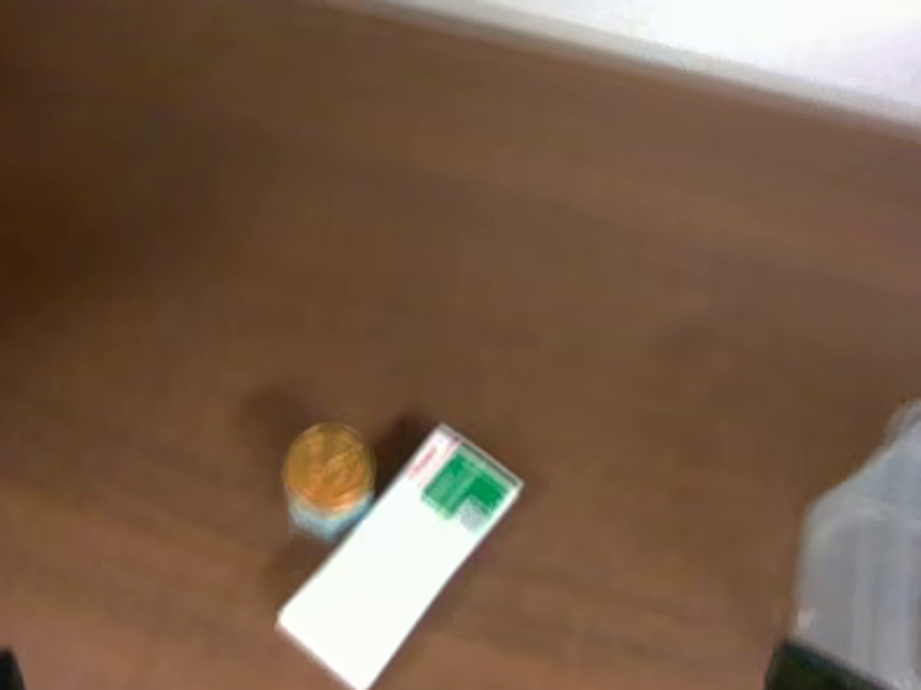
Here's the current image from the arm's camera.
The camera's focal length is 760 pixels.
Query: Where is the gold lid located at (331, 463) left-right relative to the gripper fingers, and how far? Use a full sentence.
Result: For the fingers to line up with the gold lid located at (331, 463), the hand should shift 32 mm to the left.
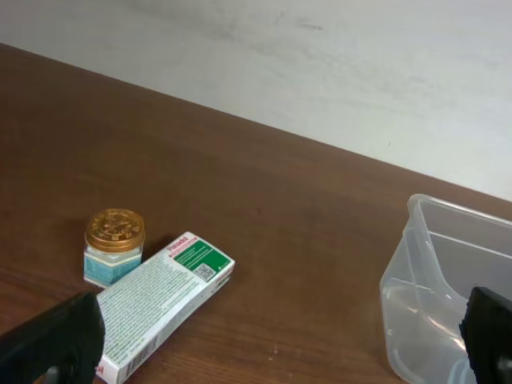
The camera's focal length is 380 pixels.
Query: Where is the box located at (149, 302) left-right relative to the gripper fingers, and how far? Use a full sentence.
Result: For the fingers to line up with the box located at (149, 302), the hand should shift 91 mm to the left.
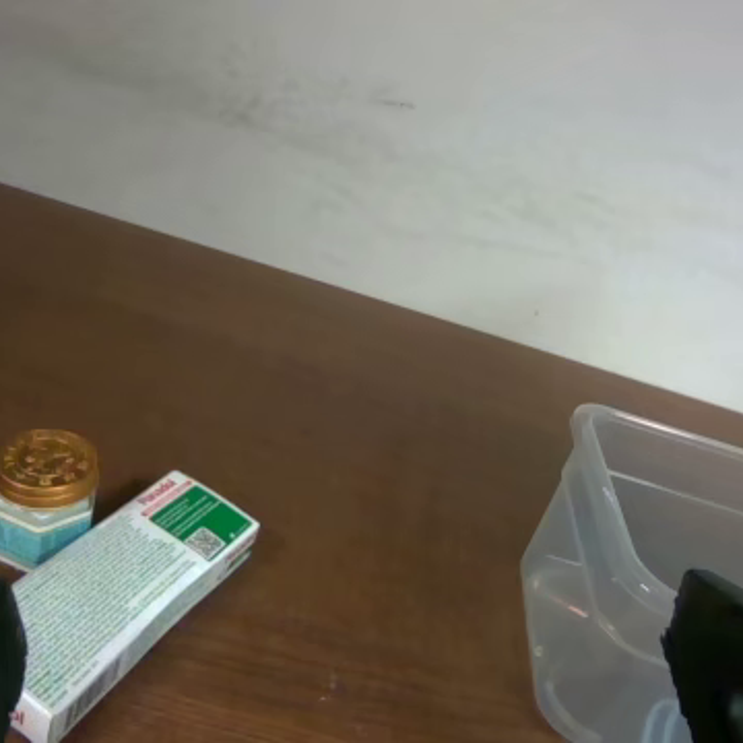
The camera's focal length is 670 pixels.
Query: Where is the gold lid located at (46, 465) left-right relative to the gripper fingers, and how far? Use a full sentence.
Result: For the fingers to line up with the gold lid located at (46, 465), the hand should shift 122 mm to the left.
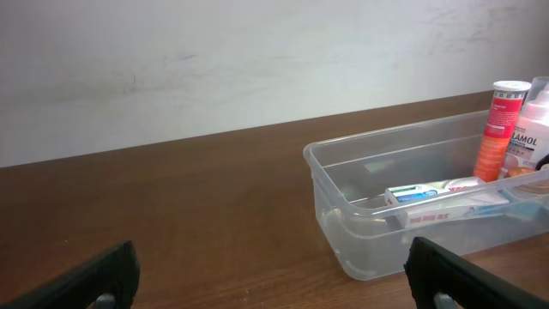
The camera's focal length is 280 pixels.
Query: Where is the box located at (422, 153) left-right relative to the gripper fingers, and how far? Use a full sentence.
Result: For the fingers to line up with the box located at (422, 153), the hand should shift 197 mm to the right.
